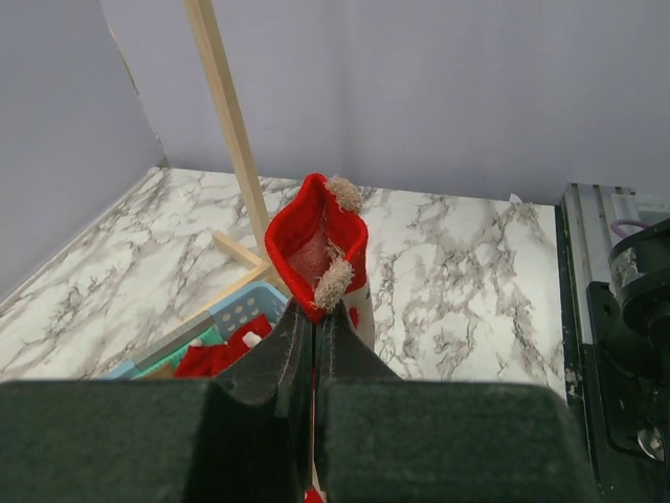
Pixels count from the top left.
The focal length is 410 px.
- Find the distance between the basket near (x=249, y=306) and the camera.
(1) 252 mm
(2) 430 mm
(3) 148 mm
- (2)
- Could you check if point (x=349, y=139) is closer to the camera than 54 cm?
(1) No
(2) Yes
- (1)
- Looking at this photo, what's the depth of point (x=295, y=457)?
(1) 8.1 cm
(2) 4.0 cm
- (1)
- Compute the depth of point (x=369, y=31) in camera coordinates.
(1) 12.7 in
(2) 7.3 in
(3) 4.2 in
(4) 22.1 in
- (4)
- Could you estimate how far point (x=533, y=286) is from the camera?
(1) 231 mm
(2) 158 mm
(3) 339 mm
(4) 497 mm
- (4)
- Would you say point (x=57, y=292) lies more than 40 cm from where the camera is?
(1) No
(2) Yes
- (2)
